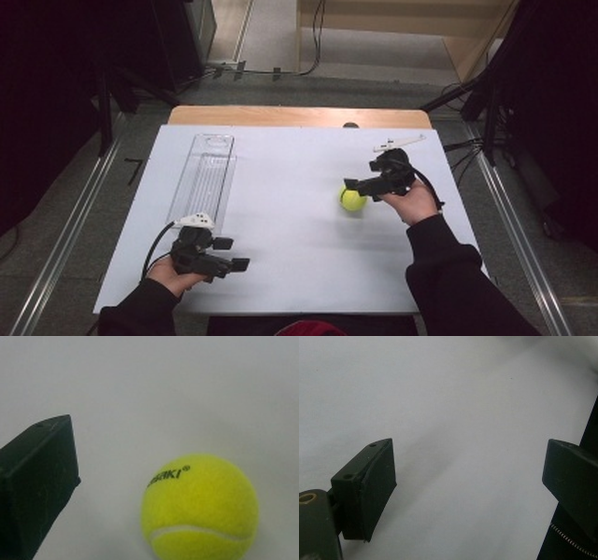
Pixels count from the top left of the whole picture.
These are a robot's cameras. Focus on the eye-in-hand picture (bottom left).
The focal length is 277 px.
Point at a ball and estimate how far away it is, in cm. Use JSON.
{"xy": [199, 512], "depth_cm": 12.9}
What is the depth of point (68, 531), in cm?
19.9
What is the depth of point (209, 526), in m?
0.129
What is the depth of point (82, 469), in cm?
22.0
